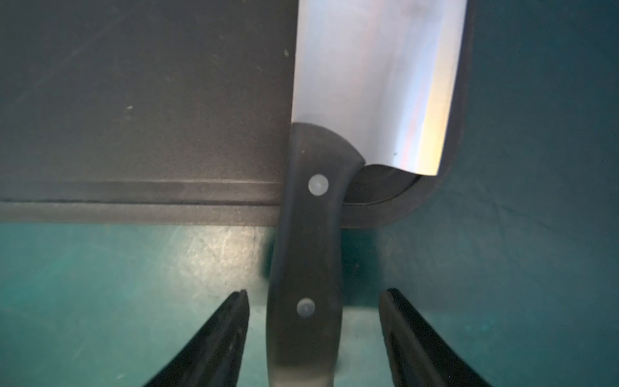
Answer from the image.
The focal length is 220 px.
The gap between the jaw tips and the knife is about 10 cm.
The arm brings its fingertips to the black handle seen at (304, 305) by translating the gripper 0 cm left, 1 cm up and 0 cm back.
